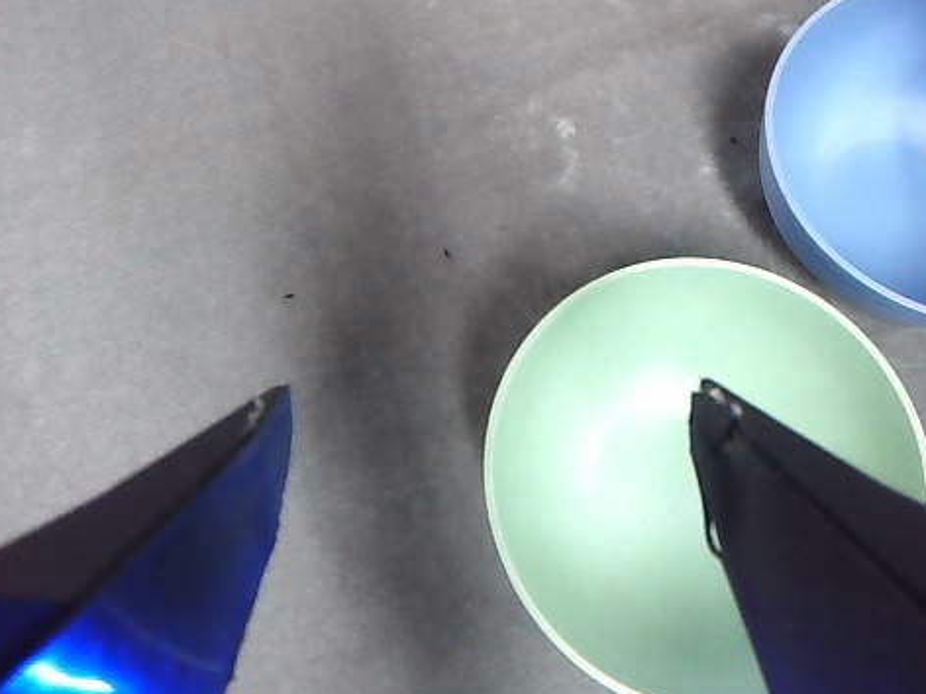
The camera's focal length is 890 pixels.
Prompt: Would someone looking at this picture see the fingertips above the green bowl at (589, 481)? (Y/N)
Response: Y

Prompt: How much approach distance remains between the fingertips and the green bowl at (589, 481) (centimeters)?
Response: 18.8 cm

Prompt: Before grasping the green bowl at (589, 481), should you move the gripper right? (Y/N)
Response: Y

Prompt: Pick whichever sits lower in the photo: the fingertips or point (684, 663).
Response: point (684, 663)

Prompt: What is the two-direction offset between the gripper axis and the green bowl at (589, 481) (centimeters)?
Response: 3.9 cm right, 14.9 cm down

